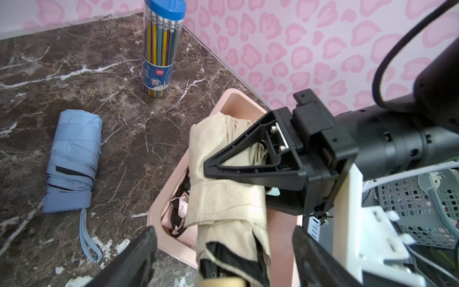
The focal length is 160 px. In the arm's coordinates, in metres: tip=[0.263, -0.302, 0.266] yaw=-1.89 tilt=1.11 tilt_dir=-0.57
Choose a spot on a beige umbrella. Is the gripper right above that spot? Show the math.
Beige umbrella: pixel (223, 198)
Spot straight below the gripper: (215, 236)
Offset right in the image ≈ 0.006 m
Offset up in the image ≈ 0.024 m
Image right, in the arm's axes = (cos(yaw), sin(yaw)) = (cos(-1.89), sin(-1.89)) = (-0.314, -0.949)
Image up, in the arm's axes = (-sin(yaw), cos(yaw)) = (0.949, -0.314)
Move = offset right × image right + offset up × image up = 0.006 × (-0.314, -0.949) + 0.024 × (0.949, -0.314) = (0.021, -0.013) m
Goal = tip + move = (0.263, -0.302) + (0.021, -0.013) = (0.284, -0.315) m
Distance to move = √(0.021² + (-0.013)²) = 0.025 m
Lined up (within 0.02 m)? 0.025 ≥ 0.02, so no
